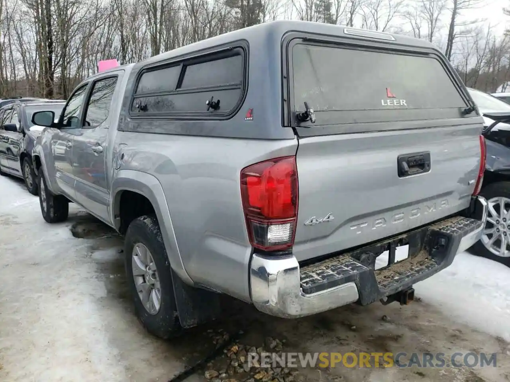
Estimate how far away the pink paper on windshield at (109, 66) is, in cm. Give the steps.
Edge pixels: (97, 67), (119, 63)
True span ≈ 33.0 cm
Apparent span = √((119 - 97)² + (67 - 63)²) = 22 px
Focal length ≈ 420 px
Depth = focal length · true span / apparent span = 420 · 33.0 / 22 = 630.0 cm
